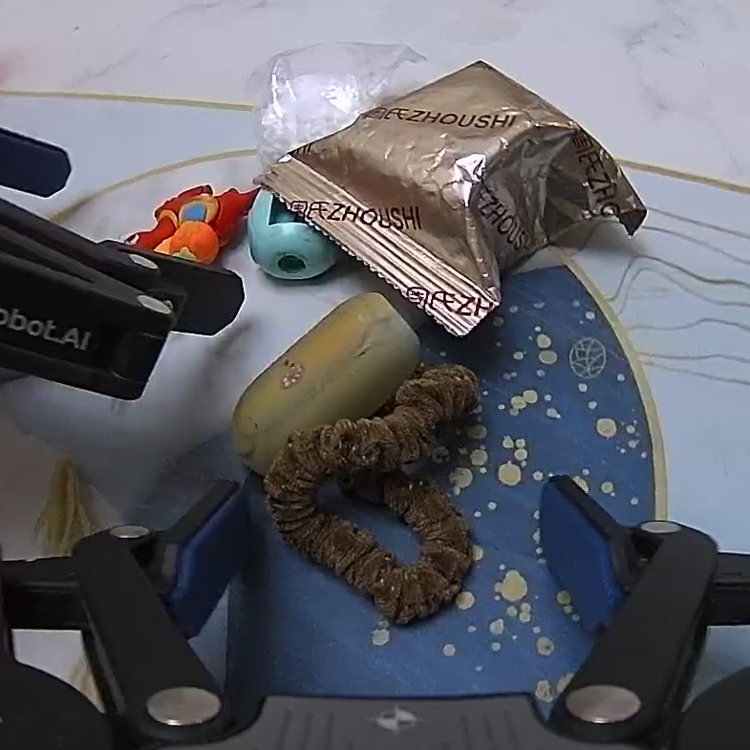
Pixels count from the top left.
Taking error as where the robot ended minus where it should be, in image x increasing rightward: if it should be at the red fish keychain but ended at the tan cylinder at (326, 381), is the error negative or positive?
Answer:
positive
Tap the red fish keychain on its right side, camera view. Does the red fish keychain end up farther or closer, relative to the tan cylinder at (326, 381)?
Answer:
farther
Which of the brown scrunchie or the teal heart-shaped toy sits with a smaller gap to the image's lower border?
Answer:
the brown scrunchie
